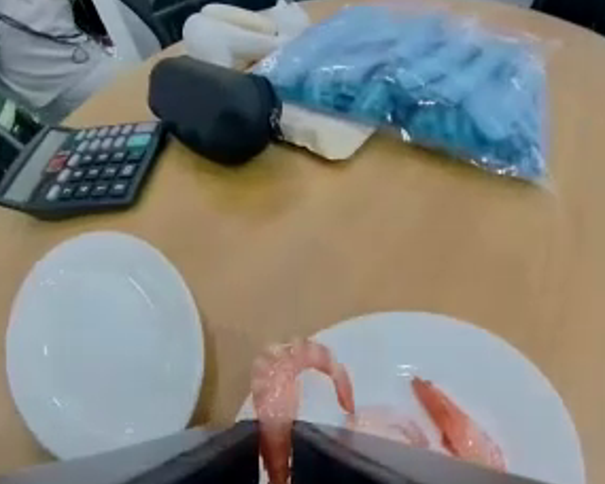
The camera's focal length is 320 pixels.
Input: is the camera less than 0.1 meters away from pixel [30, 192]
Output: No.
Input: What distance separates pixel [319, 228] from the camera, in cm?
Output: 20.0 centimeters.
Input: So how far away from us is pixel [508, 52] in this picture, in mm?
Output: 249 millimeters.
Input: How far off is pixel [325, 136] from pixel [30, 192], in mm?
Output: 264 millimeters.
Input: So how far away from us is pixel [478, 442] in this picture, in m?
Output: 0.113 meters.
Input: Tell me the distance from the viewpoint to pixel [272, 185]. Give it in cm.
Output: 23.0 centimeters.
